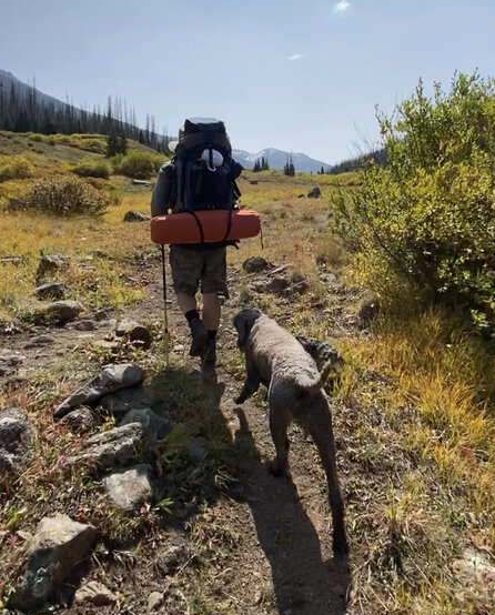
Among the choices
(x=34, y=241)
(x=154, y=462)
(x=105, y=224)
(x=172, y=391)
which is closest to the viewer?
(x=154, y=462)

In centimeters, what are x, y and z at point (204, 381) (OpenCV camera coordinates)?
(-42, 73, 431)

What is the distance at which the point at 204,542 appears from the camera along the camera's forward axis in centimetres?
257

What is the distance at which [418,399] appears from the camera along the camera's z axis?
371 centimetres

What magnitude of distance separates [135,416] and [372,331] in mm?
2883

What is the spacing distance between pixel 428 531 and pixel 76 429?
245cm

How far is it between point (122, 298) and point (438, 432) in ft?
15.6

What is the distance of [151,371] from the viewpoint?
424cm

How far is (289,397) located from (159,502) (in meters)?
1.04

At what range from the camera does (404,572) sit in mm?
2385

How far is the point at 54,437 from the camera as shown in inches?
120

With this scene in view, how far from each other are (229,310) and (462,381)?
3307 mm

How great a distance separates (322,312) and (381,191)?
170 centimetres

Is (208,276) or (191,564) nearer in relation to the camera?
(191,564)

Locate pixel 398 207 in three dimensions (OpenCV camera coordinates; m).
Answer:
(1.80, -1.19, 5.18)

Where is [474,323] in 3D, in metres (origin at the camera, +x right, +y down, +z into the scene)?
(2.29, 0.16, 4.44)

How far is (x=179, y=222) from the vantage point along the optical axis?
3.90 m

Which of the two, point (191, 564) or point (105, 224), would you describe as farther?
point (105, 224)

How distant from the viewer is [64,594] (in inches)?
84.0

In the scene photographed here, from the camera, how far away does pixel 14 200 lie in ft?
51.3

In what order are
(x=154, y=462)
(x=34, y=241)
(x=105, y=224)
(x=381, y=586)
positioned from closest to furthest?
(x=381, y=586)
(x=154, y=462)
(x=34, y=241)
(x=105, y=224)

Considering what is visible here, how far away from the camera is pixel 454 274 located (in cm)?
476

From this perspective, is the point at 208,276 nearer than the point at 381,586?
No
